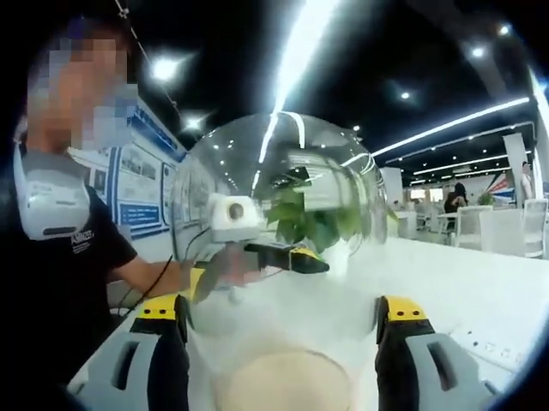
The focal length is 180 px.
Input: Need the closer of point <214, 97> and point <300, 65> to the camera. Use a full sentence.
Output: Of point <300, 65> and point <214, 97>, the one nearer the lens is point <300, 65>.
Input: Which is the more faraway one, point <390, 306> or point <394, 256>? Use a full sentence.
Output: Given point <390, 306> and point <394, 256>, the farther one from the lens is point <394, 256>.
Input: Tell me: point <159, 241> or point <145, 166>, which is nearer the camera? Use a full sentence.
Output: Between point <159, 241> and point <145, 166>, the one closer to the camera is point <145, 166>.
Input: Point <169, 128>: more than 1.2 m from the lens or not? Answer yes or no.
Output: yes
